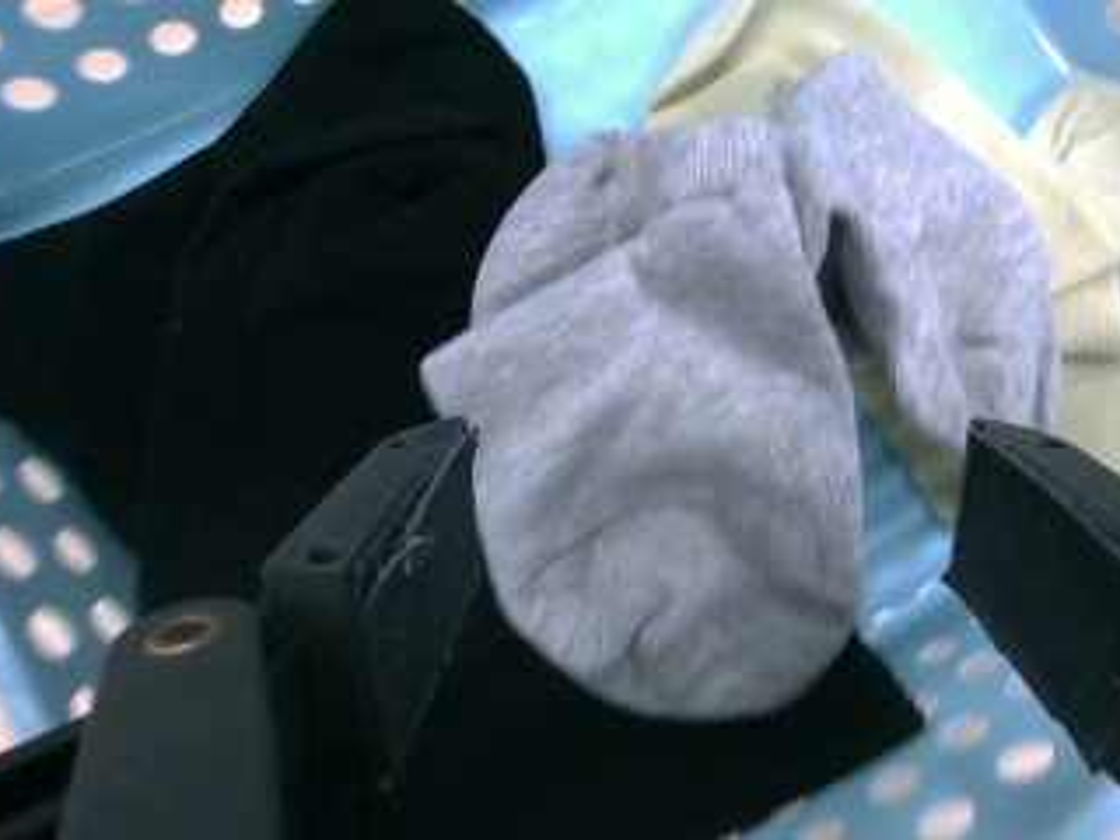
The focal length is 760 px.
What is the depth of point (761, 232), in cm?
13.5
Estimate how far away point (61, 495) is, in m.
0.143
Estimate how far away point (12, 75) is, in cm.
14.7
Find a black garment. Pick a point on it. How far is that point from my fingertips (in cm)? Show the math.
Where the fingertips would meet: at (709, 470), depth ≈ 11.4 cm
Black garment: at (197, 334), depth ≈ 15.3 cm
Forward = object depth - fingertip depth = 15.3 - 11.4 = 3.9 cm
Right of the fingertips ≈ -10.0 cm
Down from the fingertips ≈ -2.5 cm
Straight-line distance = sqrt(forward^2 + right^2 + down^2) = sqrt(3.9^2 + (-10.0)^2 + (-2.5)^2) = 11.0 cm
